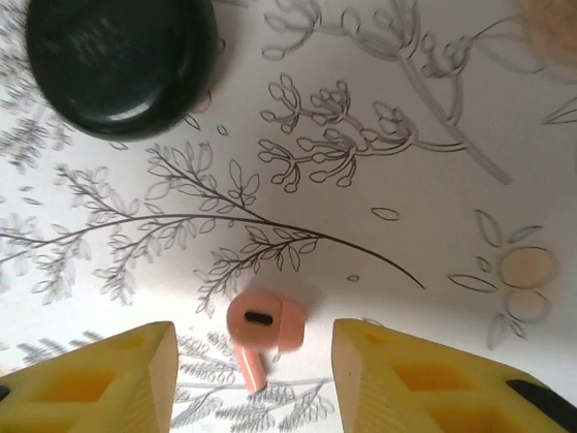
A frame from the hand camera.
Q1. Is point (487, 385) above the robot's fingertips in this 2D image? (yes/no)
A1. No

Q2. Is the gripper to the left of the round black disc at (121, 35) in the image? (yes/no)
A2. No

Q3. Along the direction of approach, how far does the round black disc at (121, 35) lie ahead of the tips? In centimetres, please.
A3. 2.6

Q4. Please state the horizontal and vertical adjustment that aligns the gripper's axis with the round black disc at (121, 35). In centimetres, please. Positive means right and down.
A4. -3.0, -6.4

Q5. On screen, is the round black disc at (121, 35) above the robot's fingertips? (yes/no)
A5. Yes

